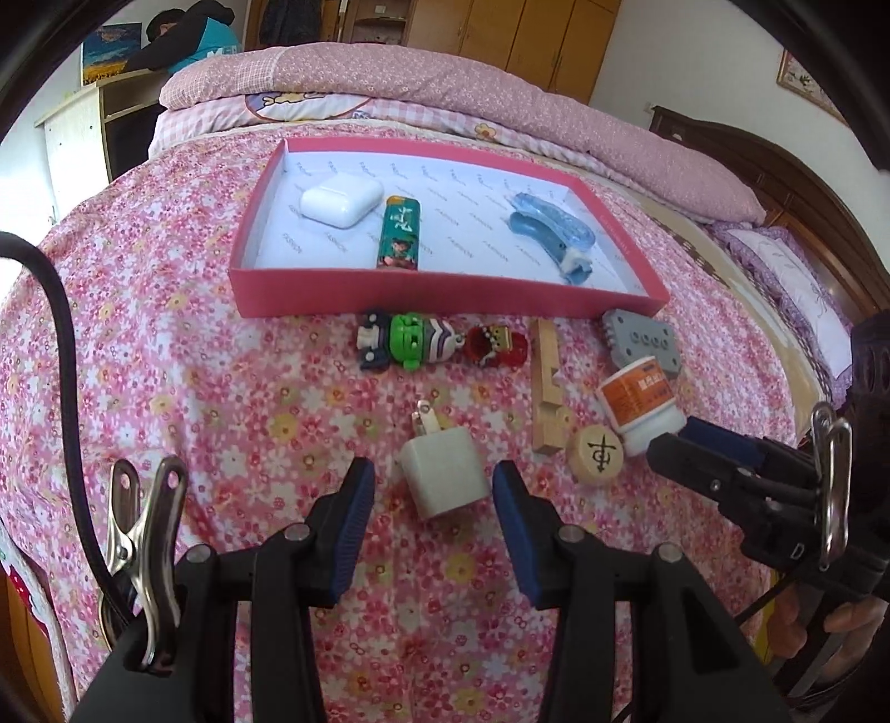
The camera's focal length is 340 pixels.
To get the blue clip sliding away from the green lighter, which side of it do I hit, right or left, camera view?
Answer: left
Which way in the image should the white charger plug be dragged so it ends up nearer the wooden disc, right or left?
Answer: right
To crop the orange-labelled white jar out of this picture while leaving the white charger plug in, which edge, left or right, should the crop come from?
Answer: right
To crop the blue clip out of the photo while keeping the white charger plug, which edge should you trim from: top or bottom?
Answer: top
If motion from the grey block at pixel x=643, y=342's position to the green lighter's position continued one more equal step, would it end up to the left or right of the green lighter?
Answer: left
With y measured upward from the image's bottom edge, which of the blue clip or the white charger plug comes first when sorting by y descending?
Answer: the blue clip
